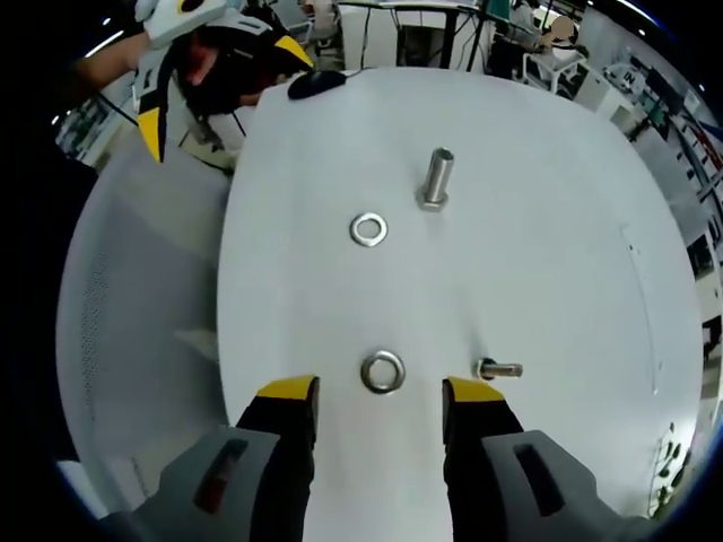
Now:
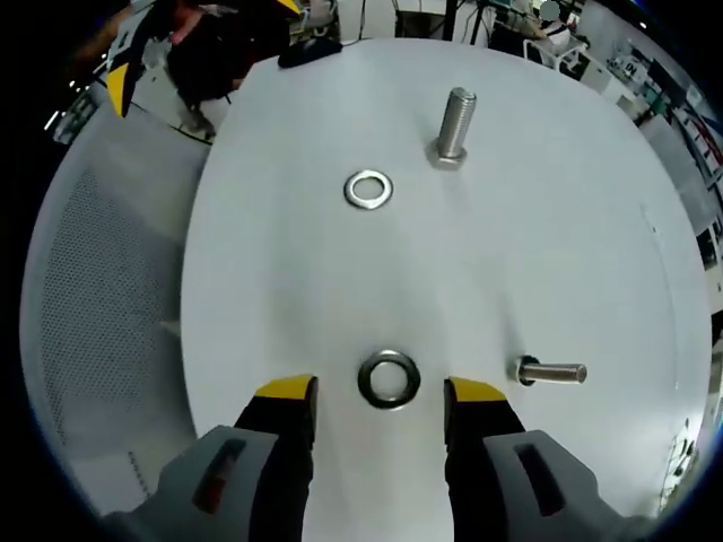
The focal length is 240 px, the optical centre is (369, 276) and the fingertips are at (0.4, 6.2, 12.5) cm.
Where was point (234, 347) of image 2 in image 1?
[261, 348]
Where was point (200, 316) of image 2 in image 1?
[234, 324]
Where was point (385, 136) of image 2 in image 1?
[382, 180]
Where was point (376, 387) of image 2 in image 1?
[373, 377]
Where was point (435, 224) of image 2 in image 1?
[419, 257]
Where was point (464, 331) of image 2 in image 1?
[439, 339]
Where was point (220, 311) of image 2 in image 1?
[252, 320]
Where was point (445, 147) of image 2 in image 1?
[430, 195]
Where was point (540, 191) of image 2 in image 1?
[512, 224]
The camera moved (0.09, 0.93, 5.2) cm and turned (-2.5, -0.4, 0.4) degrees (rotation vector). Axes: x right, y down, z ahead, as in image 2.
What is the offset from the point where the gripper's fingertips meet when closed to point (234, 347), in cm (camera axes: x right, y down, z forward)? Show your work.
In image 1: (261, 348)
Lens distortion: too large to triangulate
Depth: about 13.3 cm
Right of the camera: about -8.8 cm
Down from the camera: about 4.6 cm
From the fingertips = (right, down, depth) - fingertips = (-8.8, 4.6, 13.3) - (0.4, 6.2, 12.5) = (-9.2, -1.6, 0.8) cm
Between the fingers? no
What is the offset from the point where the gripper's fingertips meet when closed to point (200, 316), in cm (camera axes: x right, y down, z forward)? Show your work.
In image 1: (234, 324)
Lens distortion: too large to triangulate
Depth: about 14.0 cm
Right of the camera: about -12.2 cm
Down from the camera: about 2.9 cm
From the fingertips = (right, down, depth) - fingertips = (-12.2, 2.9, 14.0) - (0.4, 6.2, 12.5) = (-12.6, -3.3, 1.5) cm
Between the fingers? no
